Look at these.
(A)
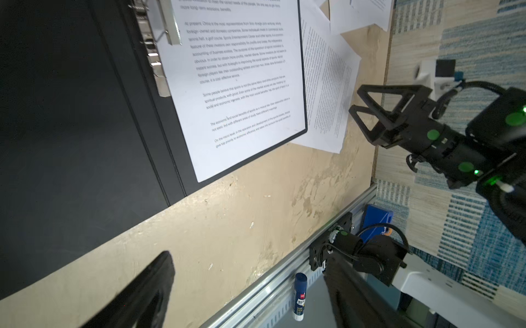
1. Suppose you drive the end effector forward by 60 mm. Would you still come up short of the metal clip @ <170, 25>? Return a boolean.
True
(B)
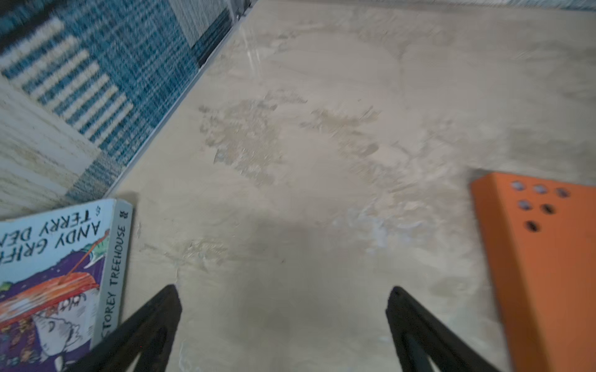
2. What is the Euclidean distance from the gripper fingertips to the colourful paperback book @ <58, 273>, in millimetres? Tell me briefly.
About 193 mm.
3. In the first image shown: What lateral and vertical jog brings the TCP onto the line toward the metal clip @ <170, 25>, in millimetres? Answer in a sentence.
Correction is 68 mm to the left and 113 mm up.
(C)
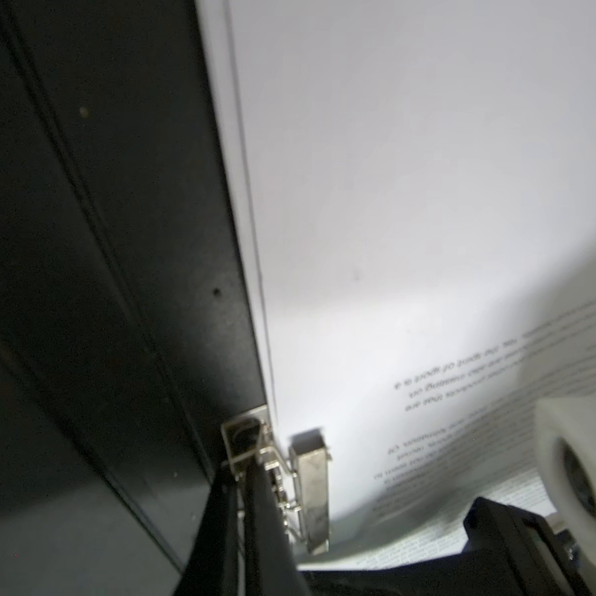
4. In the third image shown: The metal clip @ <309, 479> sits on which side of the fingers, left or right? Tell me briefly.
right
